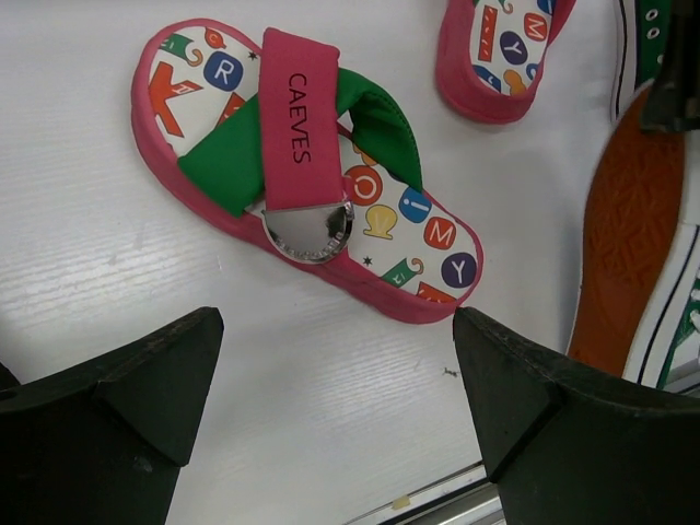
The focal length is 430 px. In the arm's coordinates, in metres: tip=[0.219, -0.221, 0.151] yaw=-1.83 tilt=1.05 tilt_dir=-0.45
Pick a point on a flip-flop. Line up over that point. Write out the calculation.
Flip-flop: pixel (256, 163)
Where the gripper would land: (279, 320)
Offset right in the image ~ -0.021 m
Offset up in the image ~ 0.084 m
Image right, in the arm's axes = (cos(yaw), sin(yaw)) = (cos(-1.83), sin(-1.83)) = (-0.256, -0.967)
Image up, in the arm's axes = (-sin(yaw), cos(yaw)) = (0.967, -0.256)
Move = offset right * image right + offset up * image up = -0.021 * (-0.256, -0.967) + 0.084 * (0.967, -0.256) = (0.087, -0.001) m
New position = tip + move = (0.219, -0.221) + (0.087, -0.001) = (0.306, -0.222) m
Distance to move = sqrt(0.087**2 + (-0.001)**2) = 0.087 m
Already lined up (within 0.02 m)? 0.087 >= 0.02, so no
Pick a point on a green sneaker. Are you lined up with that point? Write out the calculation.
Green sneaker: pixel (642, 19)
Where the gripper would land: (279, 320)
Offset right in the image ~ 0.309 m
Offset up in the image ~ 0.261 m
Image right, in the arm's axes = (cos(yaw), sin(yaw)) = (cos(-1.83), sin(-1.83)) = (-0.256, -0.967)
Image up, in the arm's axes = (-sin(yaw), cos(yaw)) = (0.967, -0.256)
Move = offset right * image right + offset up * image up = 0.309 * (-0.256, -0.967) + 0.261 * (0.967, -0.256) = (0.173, -0.366) m
New position = tip + move = (0.219, -0.221) + (0.173, -0.366) = (0.392, -0.587) m
Distance to move = sqrt(0.173**2 + (-0.366)**2) = 0.405 m
Lined up (within 0.02 m)? 0.405 >= 0.02, so no
